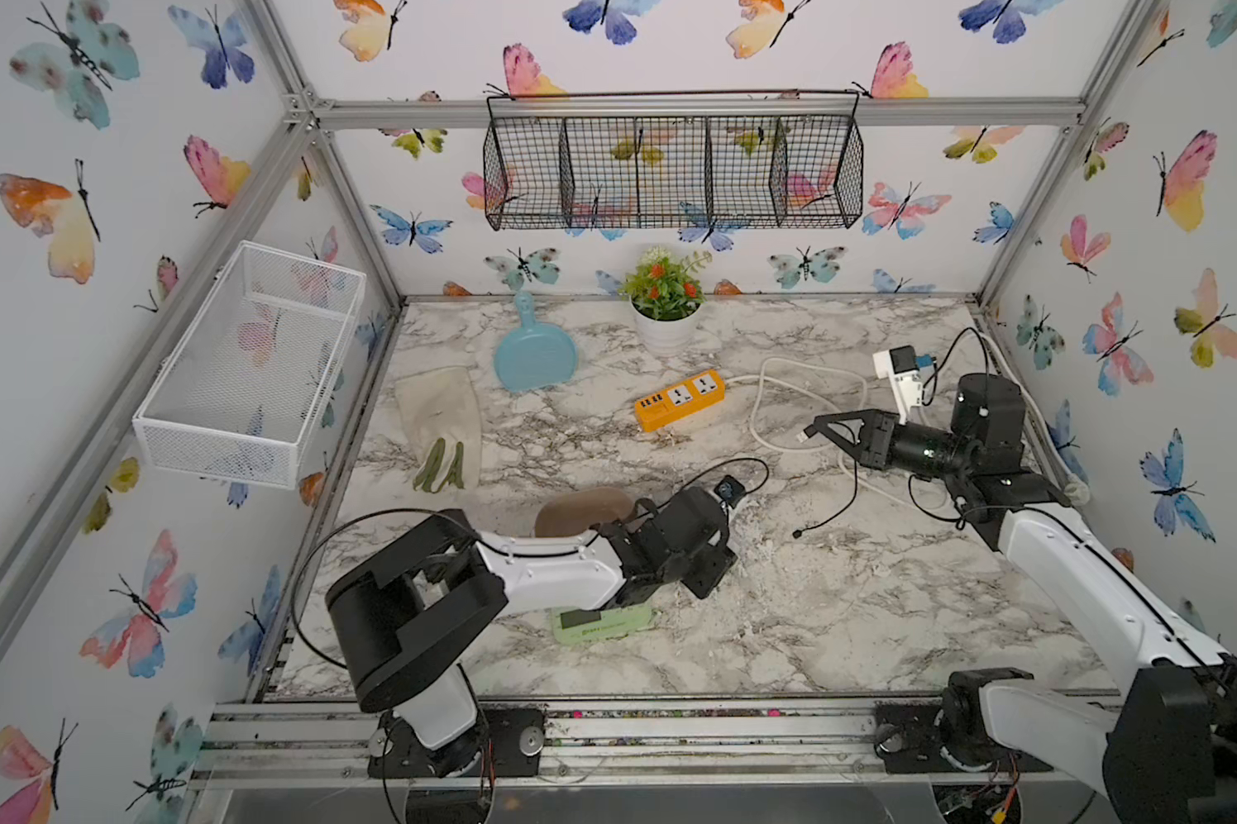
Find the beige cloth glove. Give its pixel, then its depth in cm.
(436, 404), 106.4 cm
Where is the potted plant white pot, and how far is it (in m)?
(663, 338), 1.103 m
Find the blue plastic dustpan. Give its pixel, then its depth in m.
(531, 356), 1.131 m
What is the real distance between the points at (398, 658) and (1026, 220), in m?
1.155
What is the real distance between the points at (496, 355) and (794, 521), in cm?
58.7
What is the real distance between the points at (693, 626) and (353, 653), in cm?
49.5
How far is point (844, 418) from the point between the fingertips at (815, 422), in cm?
4.0
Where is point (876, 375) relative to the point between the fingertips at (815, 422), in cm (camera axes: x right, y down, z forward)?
6.2, -6.0, -4.2
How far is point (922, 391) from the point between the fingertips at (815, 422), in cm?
13.1
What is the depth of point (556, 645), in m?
0.824
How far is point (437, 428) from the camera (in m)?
1.021
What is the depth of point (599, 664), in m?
0.814
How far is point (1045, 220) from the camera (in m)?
1.089
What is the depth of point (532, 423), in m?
1.050
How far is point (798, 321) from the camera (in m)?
1.202
